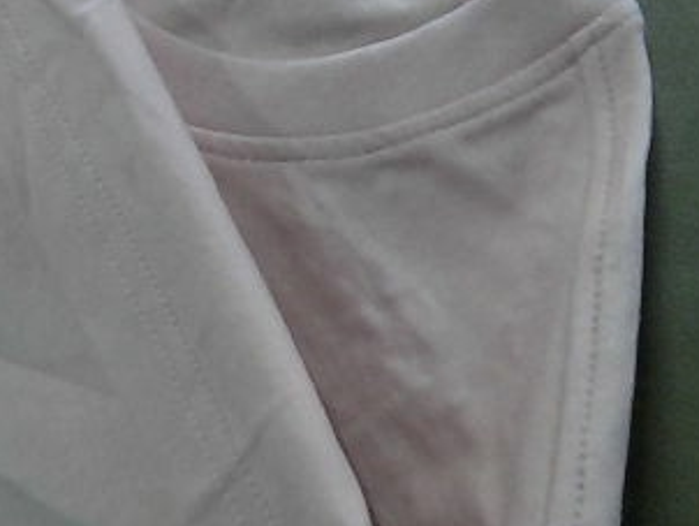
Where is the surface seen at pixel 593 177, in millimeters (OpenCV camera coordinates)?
(45, -16, 195)

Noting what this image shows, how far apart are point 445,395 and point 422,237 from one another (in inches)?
1.20

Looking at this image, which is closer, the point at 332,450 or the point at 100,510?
the point at 332,450

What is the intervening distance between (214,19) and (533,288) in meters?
0.086

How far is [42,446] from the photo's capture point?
21.8 centimetres

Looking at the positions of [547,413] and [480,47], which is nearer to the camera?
[547,413]

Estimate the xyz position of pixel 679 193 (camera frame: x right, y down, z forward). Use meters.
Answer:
(0.060, -0.013, 0.193)

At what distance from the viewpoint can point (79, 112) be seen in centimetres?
21.8

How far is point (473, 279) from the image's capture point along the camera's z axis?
0.201m

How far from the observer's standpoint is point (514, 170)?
7.92 inches

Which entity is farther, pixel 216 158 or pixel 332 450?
pixel 216 158

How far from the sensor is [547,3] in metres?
0.203

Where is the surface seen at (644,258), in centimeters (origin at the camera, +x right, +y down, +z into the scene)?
(5.4, -0.1, 19.4)

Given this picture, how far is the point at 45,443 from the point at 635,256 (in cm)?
12.2

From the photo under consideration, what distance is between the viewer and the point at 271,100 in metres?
0.216

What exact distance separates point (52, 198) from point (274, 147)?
4.6 cm

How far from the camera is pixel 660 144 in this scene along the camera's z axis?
19.5cm

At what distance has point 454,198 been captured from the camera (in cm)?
20.4

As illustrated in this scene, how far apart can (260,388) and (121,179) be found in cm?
5.2

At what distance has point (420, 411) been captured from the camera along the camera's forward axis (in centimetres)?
20.0

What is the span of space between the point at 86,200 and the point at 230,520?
70 millimetres
